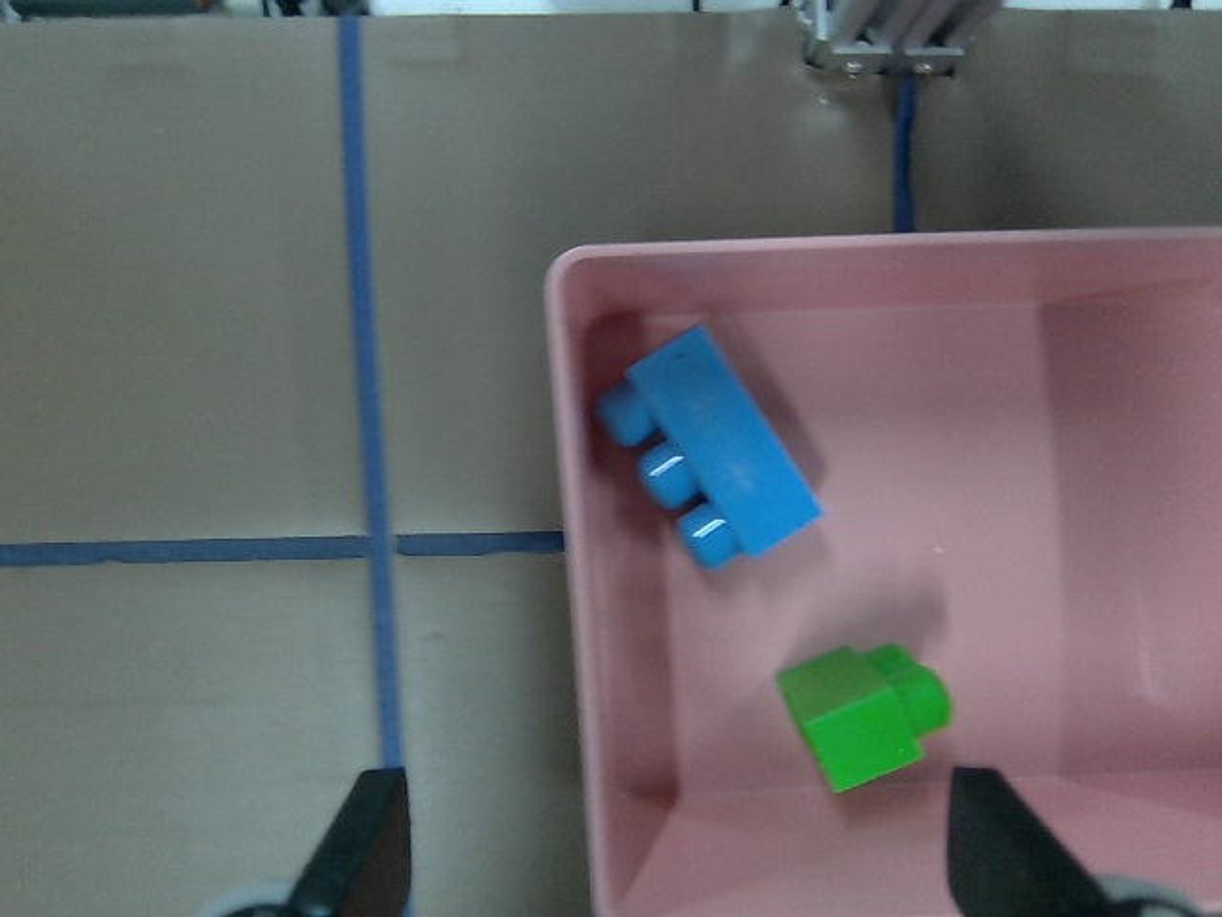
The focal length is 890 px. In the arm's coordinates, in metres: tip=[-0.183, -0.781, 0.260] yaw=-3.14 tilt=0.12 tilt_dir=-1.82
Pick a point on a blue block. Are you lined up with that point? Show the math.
Blue block: at (718, 459)
Spot straight below the gripper: (632, 589)
Gap right in the picture ~ 0.036 m
Gap up in the picture ~ 0.059 m
Picture right, in the arm's axes = (cos(yaw), sin(yaw)) = (cos(-3.14), sin(-3.14)) = (-1.000, -0.002)
Picture up, in the arm's axes = (-sin(yaw), cos(yaw)) = (0.002, -1.000)
Move = gap right * picture right + gap up * picture up = 0.036 * (-1.000, -0.002) + 0.059 * (0.002, -1.000) = (-0.036, -0.059) m
Goal = tip + move = (-0.183, -0.781) + (-0.036, -0.059) = (-0.219, -0.840) m
Length of the move = sqrt((-0.036)**2 + (-0.059)**2) = 0.069 m
Lined up (within 0.02 m)? 0.069 >= 0.02, so no
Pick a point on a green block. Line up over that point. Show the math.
Green block: at (863, 707)
Spot straight below the gripper: (632, 589)
Gap right in the picture ~ 0.088 m
Gap up in the picture ~ -0.040 m
Picture right, in the arm's axes = (cos(yaw), sin(yaw)) = (cos(-3.14), sin(-3.14)) = (-1.000, -0.002)
Picture up, in the arm's axes = (-sin(yaw), cos(yaw)) = (0.002, -1.000)
Move = gap right * picture right + gap up * picture up = 0.088 * (-1.000, -0.002) + (-0.040) * (0.002, -1.000) = (-0.088, 0.040) m
Goal = tip + move = (-0.183, -0.781) + (-0.088, 0.040) = (-0.271, -0.741) m
Length of the move = sqrt((-0.088)**2 + 0.040**2) = 0.097 m
Lined up before moving (within 0.02 m)? 0.097 >= 0.02, so no
